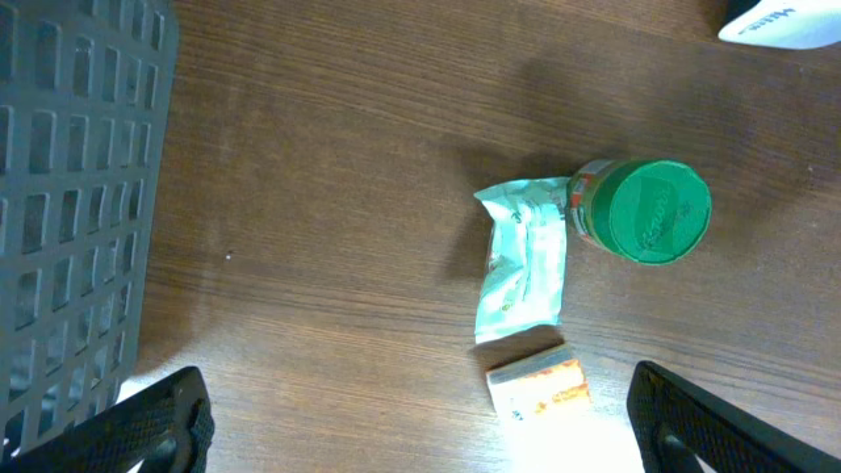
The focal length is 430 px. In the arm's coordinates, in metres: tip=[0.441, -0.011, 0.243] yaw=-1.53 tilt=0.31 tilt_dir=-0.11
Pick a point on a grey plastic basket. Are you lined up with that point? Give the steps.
Grey plastic basket: at (86, 47)
Spot straight below the gripper: (405, 232)
Offset right in the image: about -0.165 m
Offset up in the image: about 0.109 m
Image right, in the arm's axes = (cos(yaw), sin(yaw)) = (cos(-1.53), sin(-1.53)) = (0.041, -0.999)
Image up, in the arm's axes = (-sin(yaw), cos(yaw)) = (0.999, 0.041)
Move = offset right * image right + offset up * image up = -0.165 * (0.041, -0.999) + 0.109 * (0.999, 0.041) = (0.102, 0.169) m
Target = tip + move = (0.441, -0.011) + (0.102, 0.169) = (0.543, 0.158) m
Length of the move = sqrt(0.102^2 + 0.169^2) = 0.197 m
Lined up (within 0.02 m)? 0.197 >= 0.02, so no
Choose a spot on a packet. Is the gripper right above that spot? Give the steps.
Packet: at (523, 202)
Spot straight below the gripper: (405, 232)
Offset right in the image: about 0.081 m
Offset up in the image: about 0.028 m
Image right, in the arm's axes = (cos(yaw), sin(yaw)) = (cos(-1.53), sin(-1.53)) = (0.041, -0.999)
Image up, in the arm's axes = (-sin(yaw), cos(yaw)) = (0.999, 0.041)
Move = offset right * image right + offset up * image up = 0.081 * (0.041, -0.999) + 0.028 * (0.999, 0.041) = (0.031, -0.080) m
Target = tip + move = (0.441, -0.011) + (0.031, -0.080) = (0.472, -0.091) m
Length of the move = sqrt(0.031^2 + (-0.080)^2) = 0.086 m
Lined up (within 0.02 m)? 0.086 >= 0.02, so no
